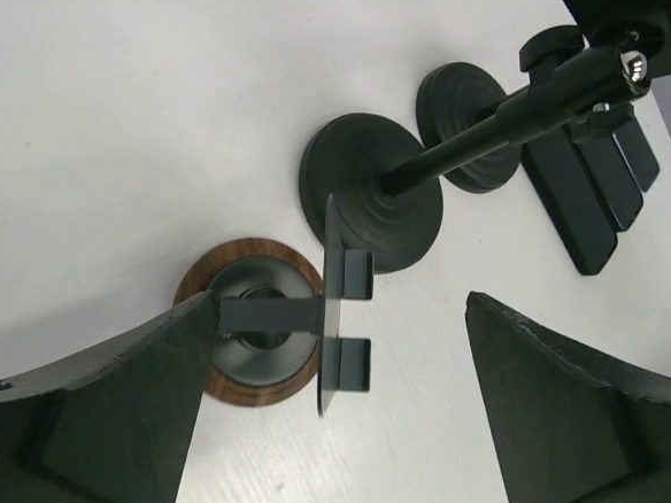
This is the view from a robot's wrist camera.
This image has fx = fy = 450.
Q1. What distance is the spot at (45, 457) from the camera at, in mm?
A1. The camera is 66 mm from the spot at (45, 457).

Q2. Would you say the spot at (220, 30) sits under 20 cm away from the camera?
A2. No

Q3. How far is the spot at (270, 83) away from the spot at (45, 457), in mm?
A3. About 261 mm apart.

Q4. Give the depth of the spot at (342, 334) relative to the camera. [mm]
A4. About 283 mm from the camera.

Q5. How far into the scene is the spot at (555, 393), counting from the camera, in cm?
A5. Roughly 8.5 cm.

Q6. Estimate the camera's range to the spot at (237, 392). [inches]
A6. Looks like 9.3 in.

